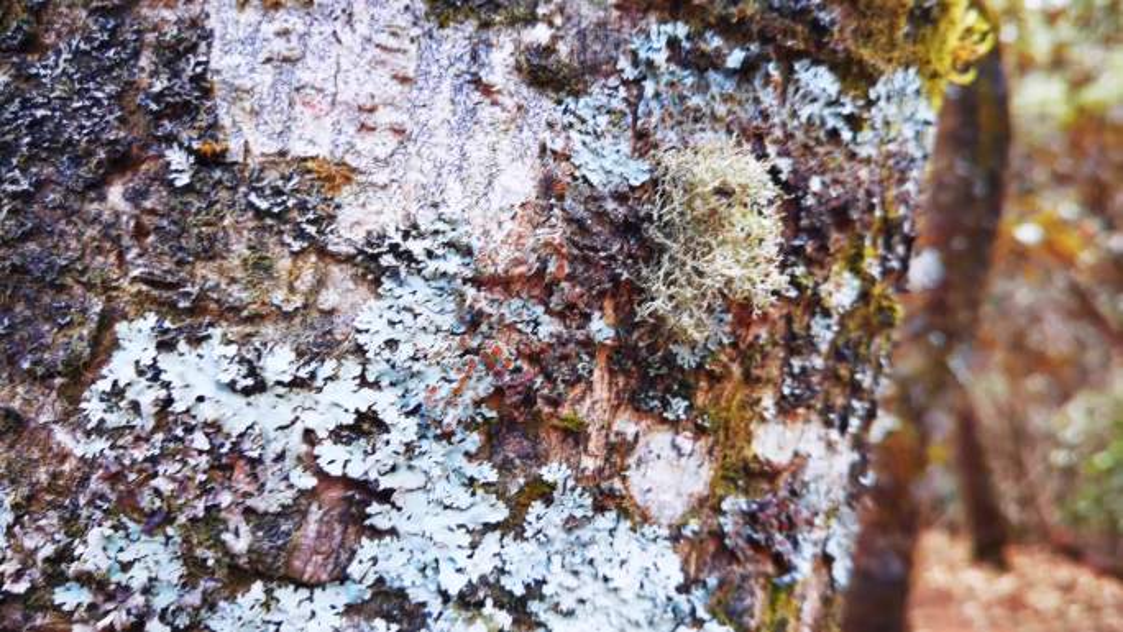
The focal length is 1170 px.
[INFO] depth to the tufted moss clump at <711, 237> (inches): 12.0
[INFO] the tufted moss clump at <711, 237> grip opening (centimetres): 3.4
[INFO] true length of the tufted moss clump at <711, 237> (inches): 2.1
